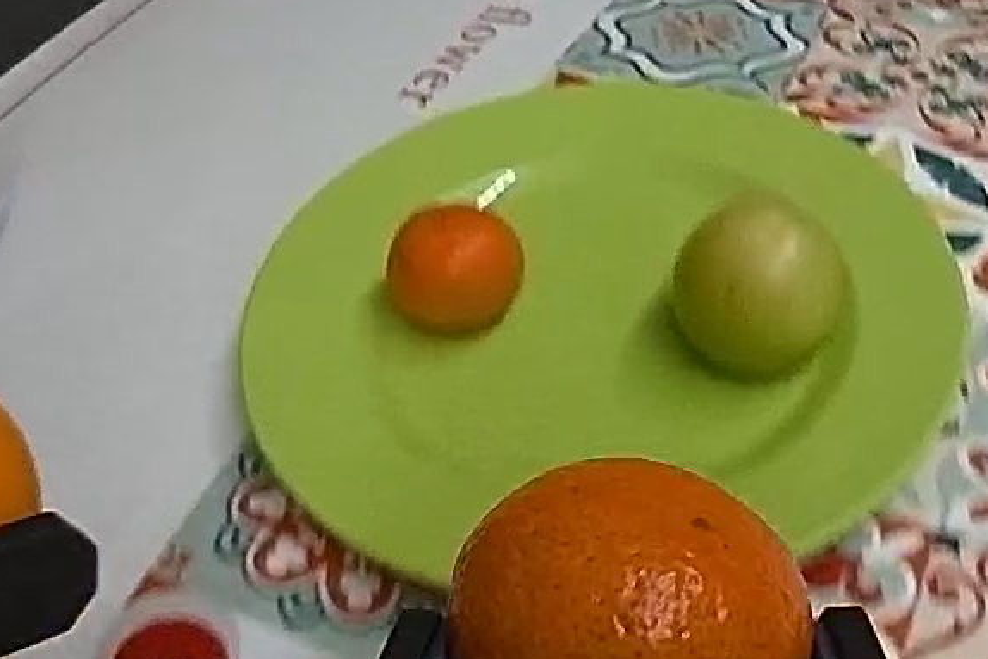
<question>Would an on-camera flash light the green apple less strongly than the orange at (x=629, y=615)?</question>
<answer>Yes.</answer>
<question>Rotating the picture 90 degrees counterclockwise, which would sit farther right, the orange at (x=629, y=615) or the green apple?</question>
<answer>The orange.</answer>
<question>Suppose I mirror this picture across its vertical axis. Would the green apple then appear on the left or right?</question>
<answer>Left.</answer>
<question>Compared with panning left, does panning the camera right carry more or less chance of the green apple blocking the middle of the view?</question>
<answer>More.</answer>
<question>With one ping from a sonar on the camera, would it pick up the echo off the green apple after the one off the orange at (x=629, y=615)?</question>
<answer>Yes.</answer>
